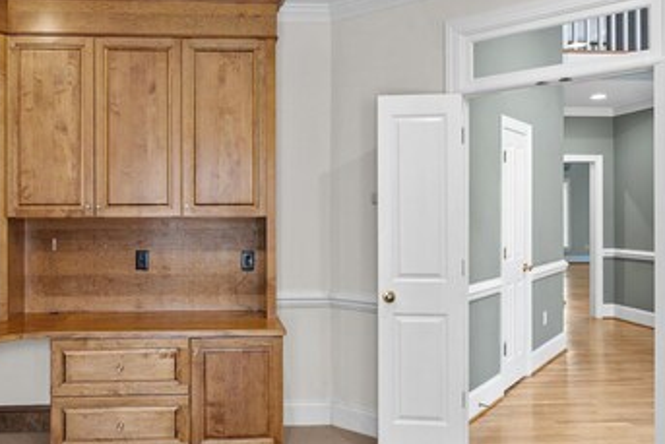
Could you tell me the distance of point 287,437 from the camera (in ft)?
12.4

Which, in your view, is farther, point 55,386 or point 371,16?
point 371,16

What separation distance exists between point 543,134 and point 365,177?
2711 millimetres

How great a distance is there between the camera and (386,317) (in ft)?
11.7

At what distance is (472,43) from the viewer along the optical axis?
11.8ft

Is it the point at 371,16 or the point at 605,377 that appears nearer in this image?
the point at 371,16

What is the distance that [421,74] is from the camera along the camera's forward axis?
372 cm

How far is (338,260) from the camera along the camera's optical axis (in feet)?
13.2

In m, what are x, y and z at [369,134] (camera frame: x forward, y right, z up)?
(3.88, 0.21, 0.54)

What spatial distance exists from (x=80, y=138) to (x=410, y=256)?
198 cm

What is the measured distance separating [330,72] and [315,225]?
3.27 ft

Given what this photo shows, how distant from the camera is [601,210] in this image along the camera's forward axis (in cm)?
866

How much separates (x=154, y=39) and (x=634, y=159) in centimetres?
696

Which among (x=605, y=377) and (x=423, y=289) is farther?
(x=605, y=377)

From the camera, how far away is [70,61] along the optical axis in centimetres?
333

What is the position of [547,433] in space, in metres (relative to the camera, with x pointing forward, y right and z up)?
(4.08, 1.32, -1.32)

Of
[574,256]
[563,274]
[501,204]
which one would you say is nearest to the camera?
[501,204]

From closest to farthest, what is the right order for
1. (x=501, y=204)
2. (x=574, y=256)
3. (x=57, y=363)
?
(x=57, y=363), (x=501, y=204), (x=574, y=256)

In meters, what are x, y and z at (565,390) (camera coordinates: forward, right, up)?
(5.07, 1.77, -1.31)

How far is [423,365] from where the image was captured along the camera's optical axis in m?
3.55

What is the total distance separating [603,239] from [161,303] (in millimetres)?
6729

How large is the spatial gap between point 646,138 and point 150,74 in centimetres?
683

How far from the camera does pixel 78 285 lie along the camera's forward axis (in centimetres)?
367
